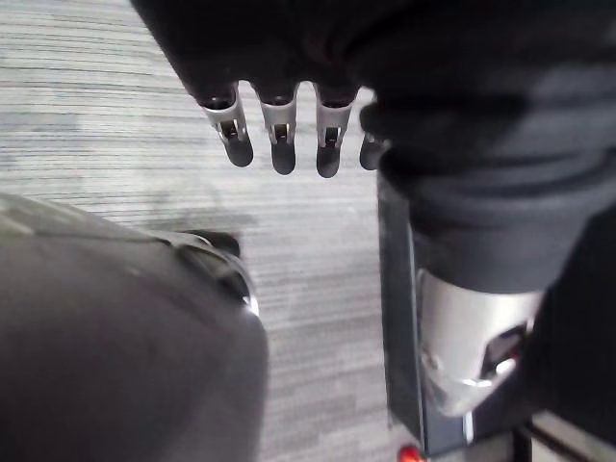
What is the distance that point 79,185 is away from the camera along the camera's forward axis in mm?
530

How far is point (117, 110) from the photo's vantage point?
1.784 feet

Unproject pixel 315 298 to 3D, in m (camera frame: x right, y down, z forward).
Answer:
(-0.005, 0.130, 0.636)

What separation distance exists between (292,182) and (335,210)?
0.11 metres

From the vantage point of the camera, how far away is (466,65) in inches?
1.91

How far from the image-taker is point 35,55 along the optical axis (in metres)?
0.51

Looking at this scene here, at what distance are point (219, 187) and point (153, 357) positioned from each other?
49.2 centimetres

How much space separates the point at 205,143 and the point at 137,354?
529mm

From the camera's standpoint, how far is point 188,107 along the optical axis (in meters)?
0.57

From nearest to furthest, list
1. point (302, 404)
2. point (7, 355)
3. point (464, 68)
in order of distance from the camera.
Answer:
point (464, 68) → point (7, 355) → point (302, 404)

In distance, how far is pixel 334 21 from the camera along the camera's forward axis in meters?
0.06

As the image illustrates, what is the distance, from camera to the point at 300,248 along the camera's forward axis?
63.0cm

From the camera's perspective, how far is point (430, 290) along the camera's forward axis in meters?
0.09

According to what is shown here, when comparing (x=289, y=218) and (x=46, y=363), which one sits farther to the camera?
(x=289, y=218)

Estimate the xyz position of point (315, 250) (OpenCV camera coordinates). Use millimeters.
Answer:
(-5, 25, 638)

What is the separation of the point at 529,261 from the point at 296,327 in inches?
23.35

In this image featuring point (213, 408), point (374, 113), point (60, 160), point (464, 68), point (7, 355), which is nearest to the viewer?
point (464, 68)

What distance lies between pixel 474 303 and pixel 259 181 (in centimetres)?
57.2

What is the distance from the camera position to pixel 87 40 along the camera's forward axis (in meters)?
0.53

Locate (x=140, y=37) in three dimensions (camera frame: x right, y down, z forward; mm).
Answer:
(-334, -380, 550)

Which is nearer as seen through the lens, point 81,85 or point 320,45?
point 320,45

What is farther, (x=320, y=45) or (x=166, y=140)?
(x=166, y=140)

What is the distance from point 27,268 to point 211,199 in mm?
479
